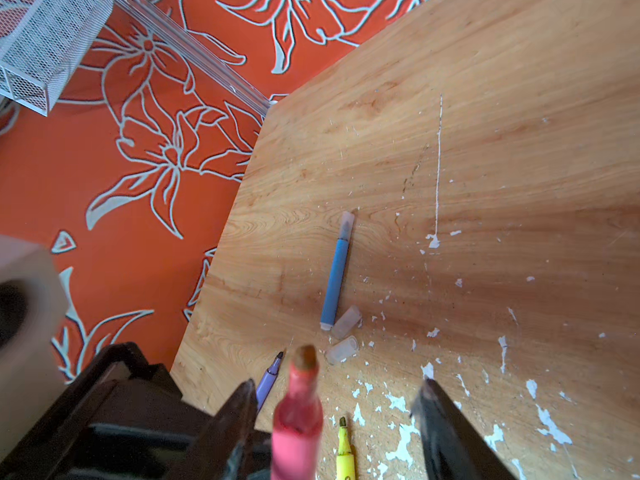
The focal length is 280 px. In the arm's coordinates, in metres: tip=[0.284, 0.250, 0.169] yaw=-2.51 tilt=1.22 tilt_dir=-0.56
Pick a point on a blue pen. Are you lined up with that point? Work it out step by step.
Blue pen: pixel (340, 257)
Spot straight below the gripper: (502, 412)
Error right in the picture ≈ -0.130 m
Error up in the picture ≈ 0.154 m
Picture right, in the arm's axes = (cos(yaw), sin(yaw)) = (cos(-2.51), sin(-2.51)) = (-0.807, -0.590)
Picture up, in the arm's axes = (-sin(yaw), cos(yaw)) = (0.590, -0.807)
Move = error right × picture right + error up × picture up = -0.130 × (-0.807, -0.590) + 0.154 × (0.590, -0.807) = (0.196, -0.048) m
Goal = tip + move = (0.284, 0.250) + (0.196, -0.048) = (0.480, 0.202) m
Length of the move = √(0.196² + (-0.048)²) = 0.202 m
Lined up (within 0.02 m)? 0.202 ≥ 0.02, so no
